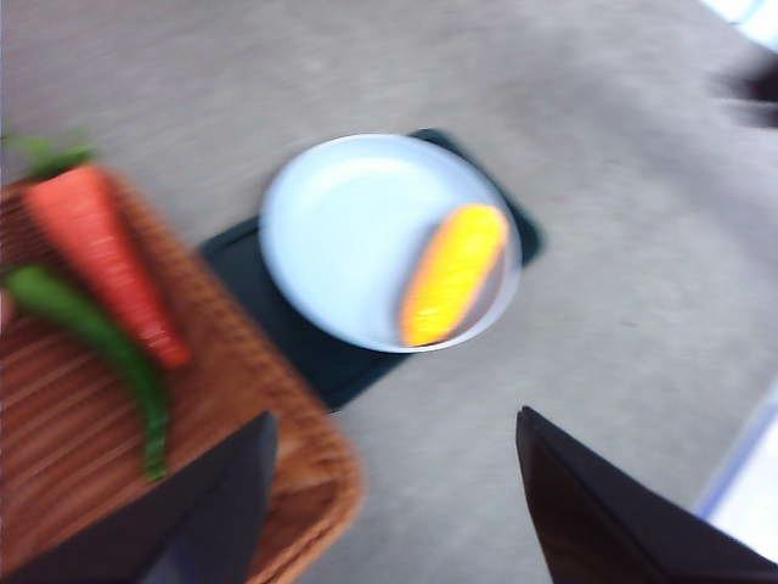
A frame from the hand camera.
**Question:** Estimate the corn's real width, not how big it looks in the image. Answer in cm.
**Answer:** About 5.8 centimetres.

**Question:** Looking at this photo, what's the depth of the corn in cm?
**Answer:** Looks like 42.1 centimetres.

